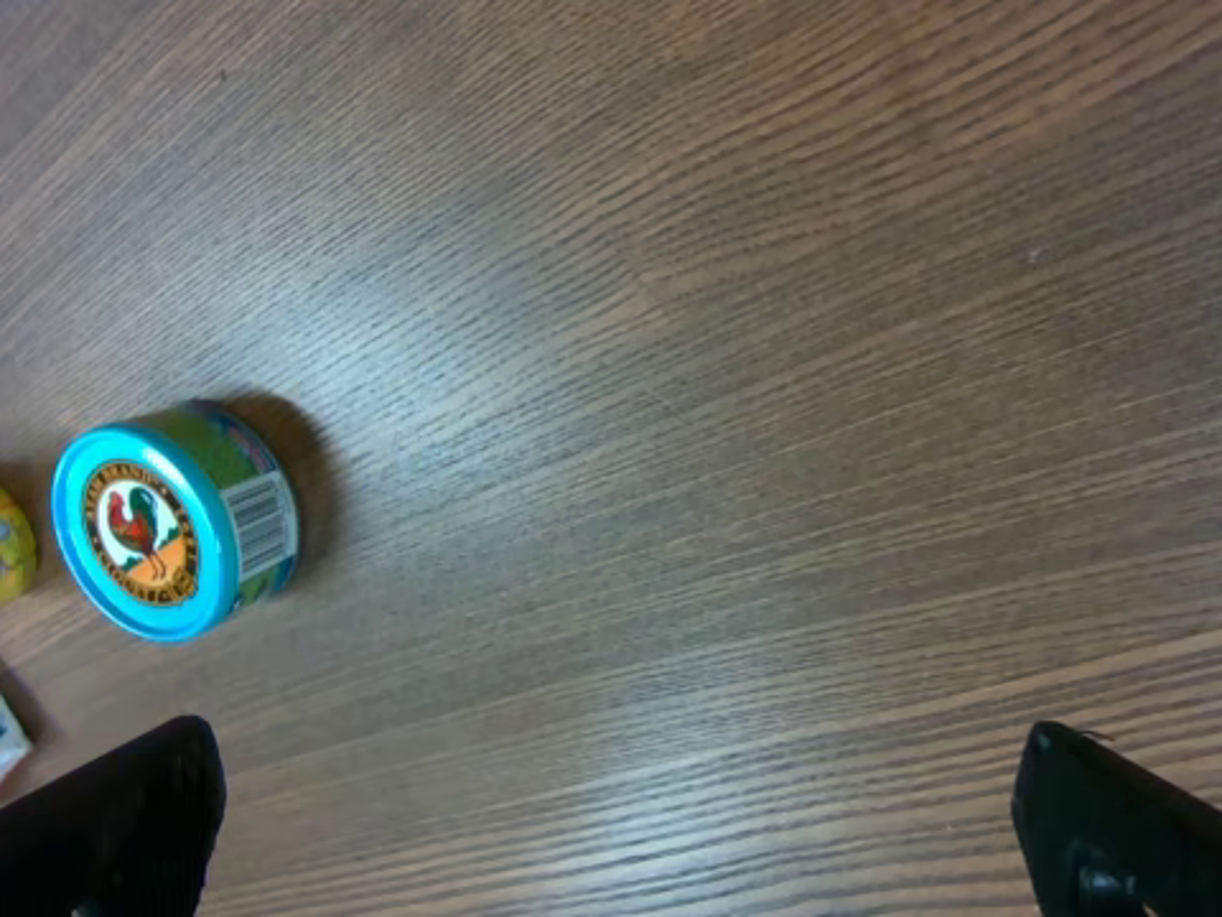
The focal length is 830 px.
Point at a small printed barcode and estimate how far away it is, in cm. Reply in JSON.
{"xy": [255, 500], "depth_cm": 25.5}
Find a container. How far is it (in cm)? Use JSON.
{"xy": [171, 495], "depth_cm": 24.7}
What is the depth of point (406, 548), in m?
0.26
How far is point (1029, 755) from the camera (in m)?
0.09
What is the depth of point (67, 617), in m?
0.33
